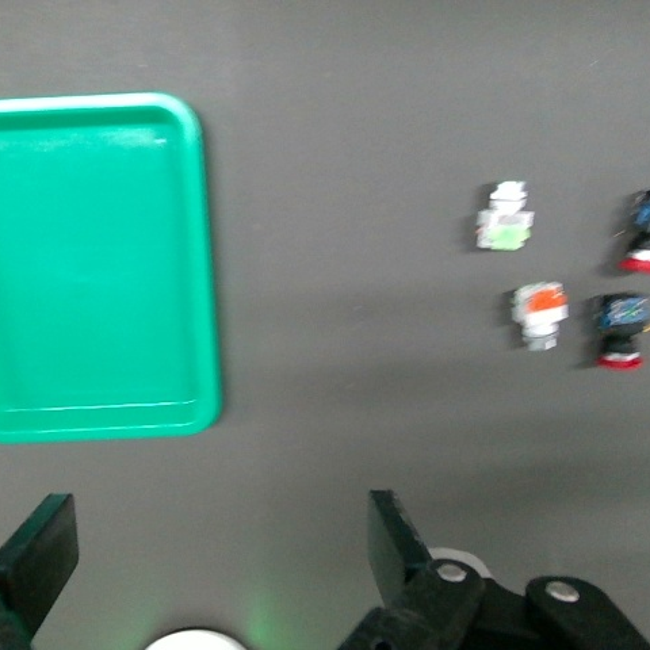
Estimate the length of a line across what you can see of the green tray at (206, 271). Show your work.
Real span ≈ 33.8 cm
Edge pixels: (47, 98), (73, 440)
Span in pixels = √((73 − 47)² + (440 − 98)²) = 343 px
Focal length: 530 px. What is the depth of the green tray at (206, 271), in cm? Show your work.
Distance = focal length × real span ÷ span in pixels = 530 × 33.8 ÷ 343 = 52.2 cm
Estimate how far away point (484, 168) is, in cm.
50.3
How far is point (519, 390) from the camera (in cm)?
57.4
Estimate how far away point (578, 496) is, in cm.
61.7
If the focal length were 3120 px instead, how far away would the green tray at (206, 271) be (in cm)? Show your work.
Distance = focal length × real span ÷ span in pixels = 3120 × 33.8 ÷ 343 = 307.5 cm
